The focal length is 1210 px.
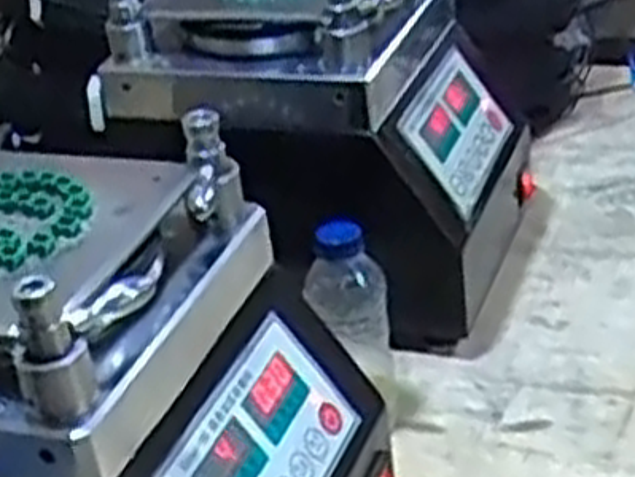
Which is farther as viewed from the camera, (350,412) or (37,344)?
(350,412)

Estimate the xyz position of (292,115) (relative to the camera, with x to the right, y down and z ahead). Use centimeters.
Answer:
(-2.2, -10.8, 107.2)

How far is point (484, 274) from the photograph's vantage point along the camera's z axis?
0.976 m

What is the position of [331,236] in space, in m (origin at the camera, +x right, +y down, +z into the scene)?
(0.009, -0.001, 0.806)

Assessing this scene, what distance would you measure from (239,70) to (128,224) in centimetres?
28.8

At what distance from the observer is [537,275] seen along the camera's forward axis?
1.047 m

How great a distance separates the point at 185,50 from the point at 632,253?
1.379 ft

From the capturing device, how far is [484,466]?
2.768ft

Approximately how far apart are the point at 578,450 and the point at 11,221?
43.1 cm

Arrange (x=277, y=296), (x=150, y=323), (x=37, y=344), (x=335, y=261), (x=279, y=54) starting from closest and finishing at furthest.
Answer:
(x=37, y=344) → (x=150, y=323) → (x=277, y=296) → (x=335, y=261) → (x=279, y=54)

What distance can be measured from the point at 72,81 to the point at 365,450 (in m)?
0.629

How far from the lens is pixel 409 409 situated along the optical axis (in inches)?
35.52

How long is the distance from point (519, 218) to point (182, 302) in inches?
19.54

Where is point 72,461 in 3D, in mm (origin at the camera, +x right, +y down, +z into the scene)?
(-112, 102, 549)

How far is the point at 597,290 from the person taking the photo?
3.368ft

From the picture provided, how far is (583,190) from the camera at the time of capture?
3.772 ft

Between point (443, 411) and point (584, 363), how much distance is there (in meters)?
0.115

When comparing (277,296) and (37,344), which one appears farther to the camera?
(277,296)

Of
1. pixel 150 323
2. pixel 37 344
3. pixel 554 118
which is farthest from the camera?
pixel 554 118

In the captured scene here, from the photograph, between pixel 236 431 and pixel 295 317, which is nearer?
pixel 236 431

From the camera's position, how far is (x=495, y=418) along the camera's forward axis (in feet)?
2.909

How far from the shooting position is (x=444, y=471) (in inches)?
33.20

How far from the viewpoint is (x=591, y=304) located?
3.306ft
